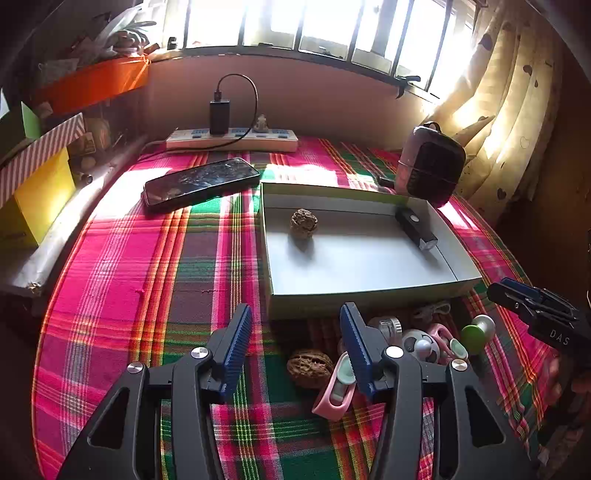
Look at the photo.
Which is the more distant of the phone @ (199,181) and the green-and-white knob @ (478,330)? Answer in JSON. Answer: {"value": "phone"}
Which is the more distant of the walnut @ (303,223) and the shallow white box @ (362,295)? Answer in JSON. Answer: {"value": "walnut"}
Which is the more distant of the pink clip @ (334,391) and pixel (166,199)? Answer in JSON. Answer: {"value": "pixel (166,199)"}
Which is the more distant of pixel (470,147) and pixel (406,202)? Answer in JSON. Answer: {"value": "pixel (470,147)"}
Which is the more distant of pixel (122,300) and pixel (156,165)? Answer in JSON. Answer: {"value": "pixel (156,165)"}
Which is the more distant of pixel (344,265) and pixel (193,195)? Answer in JSON. Answer: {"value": "pixel (193,195)"}
How far from the pink clip @ (334,391) is pixel (344,265), in metres? Answer in JSON. Answer: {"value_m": 0.126}
If I drew a straight line from the shallow white box @ (362,295) to pixel (166,199), how long would it be, in metres? Answer in JSON. Answer: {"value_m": 0.238}
